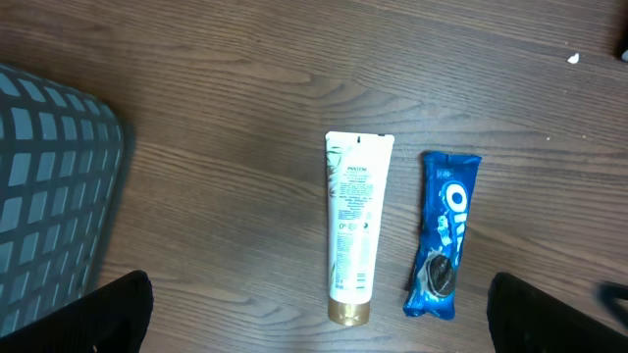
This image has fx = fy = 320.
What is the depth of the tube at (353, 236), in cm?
36.0
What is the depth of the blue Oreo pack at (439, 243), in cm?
35.8
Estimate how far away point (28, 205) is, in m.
0.252
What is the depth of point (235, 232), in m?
0.399
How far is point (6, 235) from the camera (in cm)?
24.0
